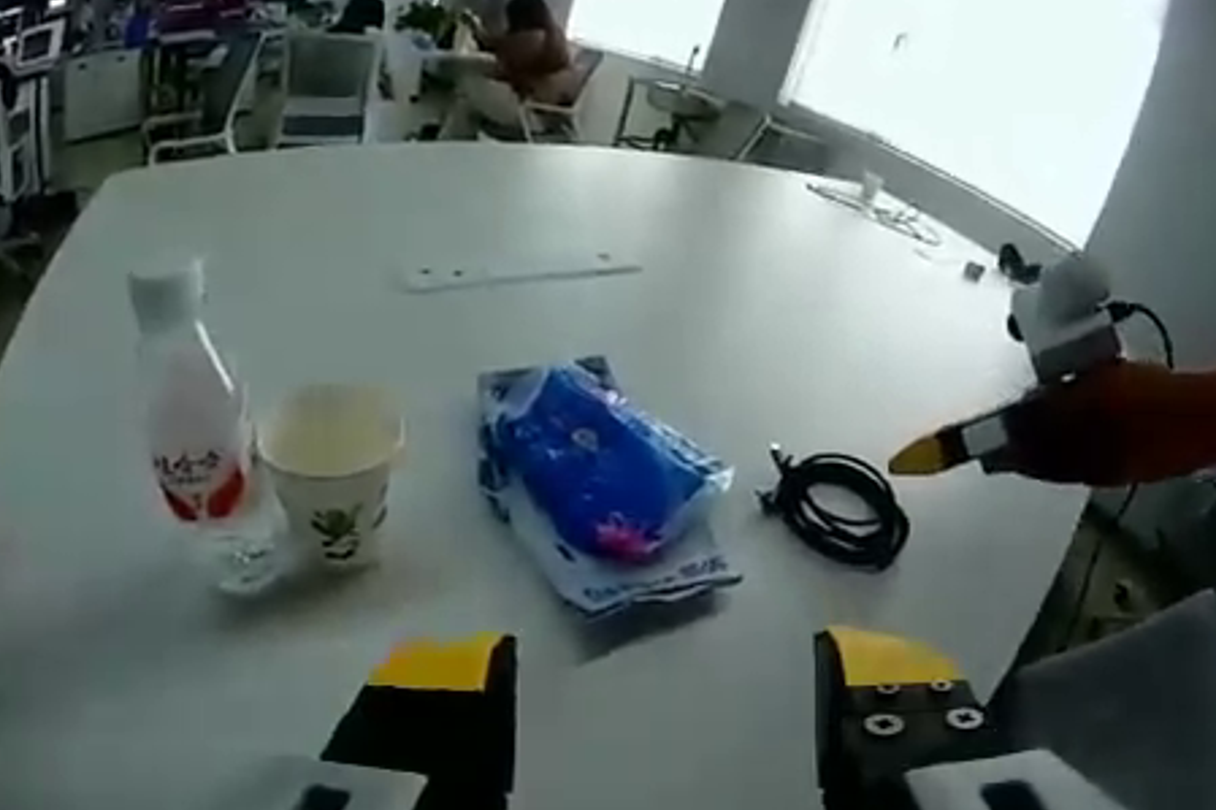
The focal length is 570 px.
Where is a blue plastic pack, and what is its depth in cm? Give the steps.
Pixel: (616, 480)
Opposite edges: (500, 404), (684, 529)
Size in the image = sqrt((684 - 500)^2 + (529 - 404)^2) = 222 px
Real size ≈ 14.4 cm
Distance = focal length * real size / size in the image = 570 * 14.4 / 222 = 37.0 cm
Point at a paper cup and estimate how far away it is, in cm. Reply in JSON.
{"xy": [334, 434], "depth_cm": 25.7}
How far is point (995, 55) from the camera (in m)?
1.937
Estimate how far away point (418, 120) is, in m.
2.984
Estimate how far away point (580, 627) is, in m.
0.282
